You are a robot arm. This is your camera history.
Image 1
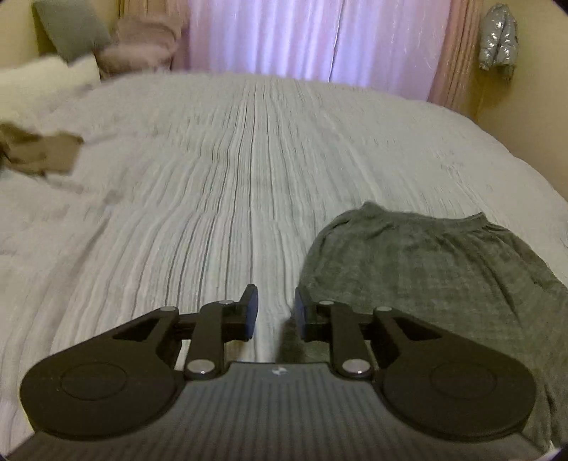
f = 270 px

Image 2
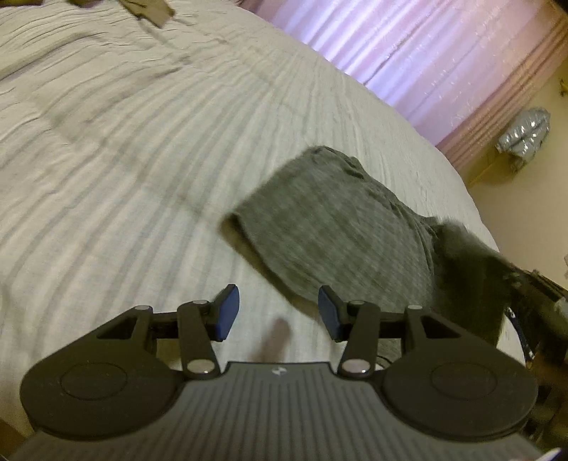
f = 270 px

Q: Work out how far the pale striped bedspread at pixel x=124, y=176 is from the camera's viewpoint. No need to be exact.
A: Approximately 17 cm
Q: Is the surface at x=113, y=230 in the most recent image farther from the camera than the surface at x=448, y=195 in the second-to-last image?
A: No
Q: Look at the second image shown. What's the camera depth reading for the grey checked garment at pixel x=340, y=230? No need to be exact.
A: Approximately 26 cm
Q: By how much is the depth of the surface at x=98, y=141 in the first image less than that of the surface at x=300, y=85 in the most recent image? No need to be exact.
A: 19 cm
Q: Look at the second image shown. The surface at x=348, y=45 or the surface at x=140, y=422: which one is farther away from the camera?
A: The surface at x=348, y=45
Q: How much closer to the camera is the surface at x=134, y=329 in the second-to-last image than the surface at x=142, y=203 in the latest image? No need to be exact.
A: 9 cm
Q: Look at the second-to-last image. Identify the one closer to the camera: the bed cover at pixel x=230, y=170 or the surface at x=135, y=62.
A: The bed cover at pixel x=230, y=170
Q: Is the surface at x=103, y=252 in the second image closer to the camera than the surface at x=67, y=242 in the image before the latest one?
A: Yes
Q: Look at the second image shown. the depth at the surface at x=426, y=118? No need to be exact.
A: Approximately 168 cm
